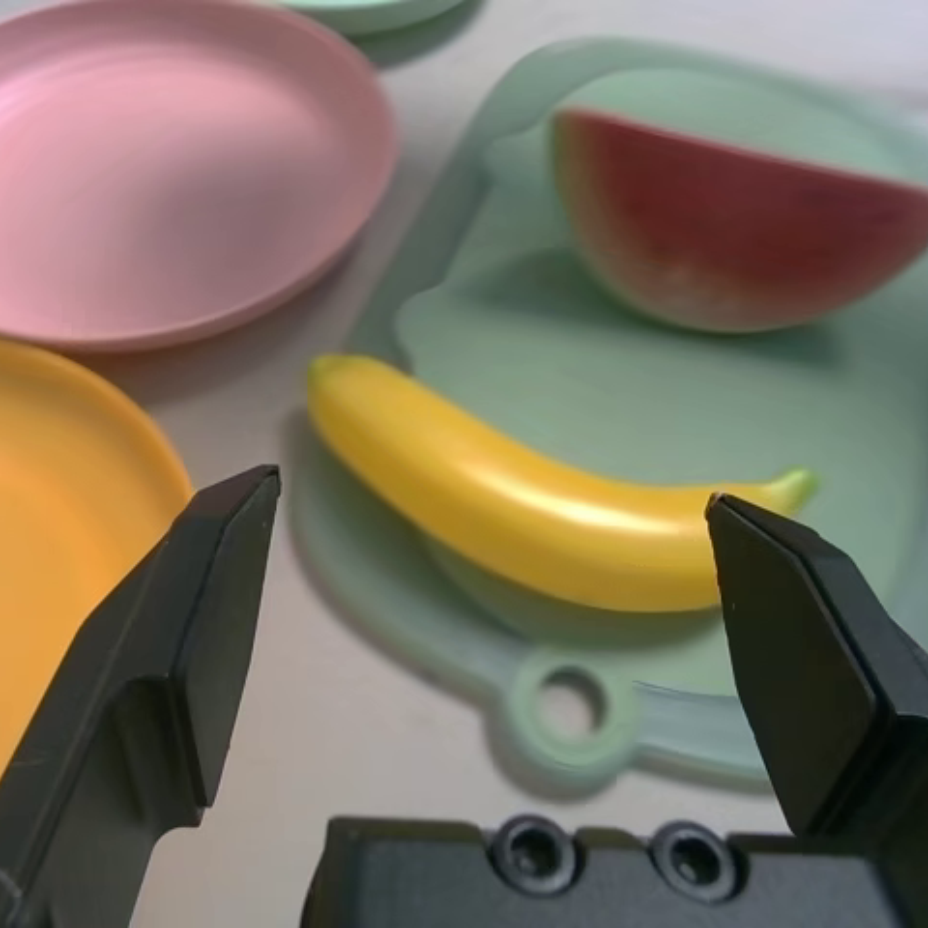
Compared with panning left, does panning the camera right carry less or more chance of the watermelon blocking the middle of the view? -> more
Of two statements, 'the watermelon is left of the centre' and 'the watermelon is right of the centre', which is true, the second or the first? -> the second
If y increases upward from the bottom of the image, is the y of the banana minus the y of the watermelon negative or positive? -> negative
